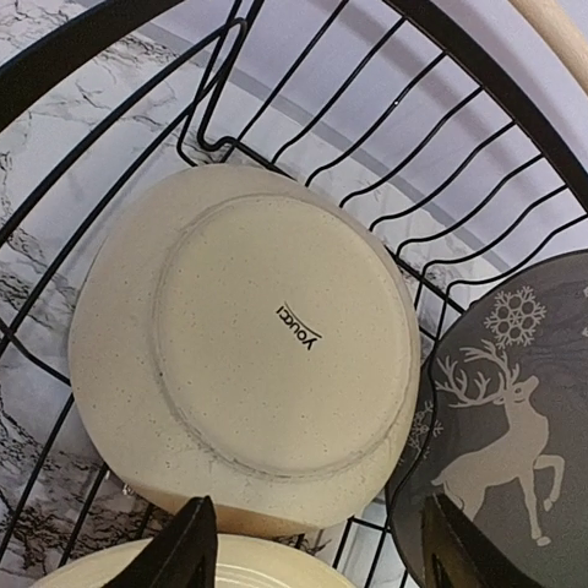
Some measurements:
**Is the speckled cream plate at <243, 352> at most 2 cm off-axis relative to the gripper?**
no

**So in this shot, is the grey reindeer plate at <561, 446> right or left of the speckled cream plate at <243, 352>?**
right

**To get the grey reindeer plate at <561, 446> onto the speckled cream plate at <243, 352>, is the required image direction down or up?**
up

